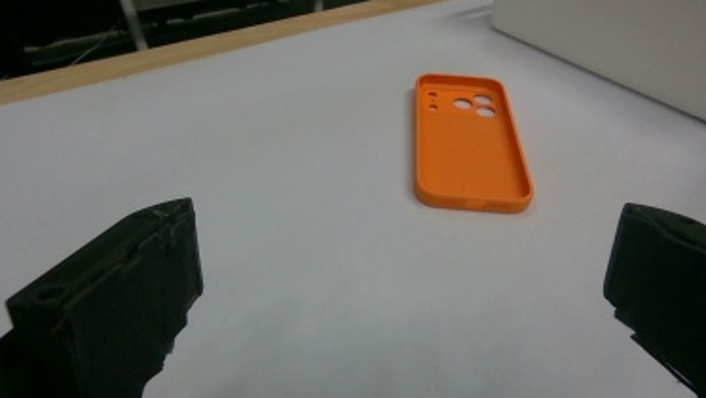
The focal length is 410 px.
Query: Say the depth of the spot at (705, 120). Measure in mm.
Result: ~332 millimetres.
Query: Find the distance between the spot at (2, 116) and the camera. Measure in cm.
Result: ~32.8 centimetres.
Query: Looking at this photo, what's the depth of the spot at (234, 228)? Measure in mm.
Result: ~245 millimetres.
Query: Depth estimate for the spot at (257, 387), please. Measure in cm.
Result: ~17.8 centimetres.
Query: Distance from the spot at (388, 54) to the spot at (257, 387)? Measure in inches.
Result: ~13.4 inches.
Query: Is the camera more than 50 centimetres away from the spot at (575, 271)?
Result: No.
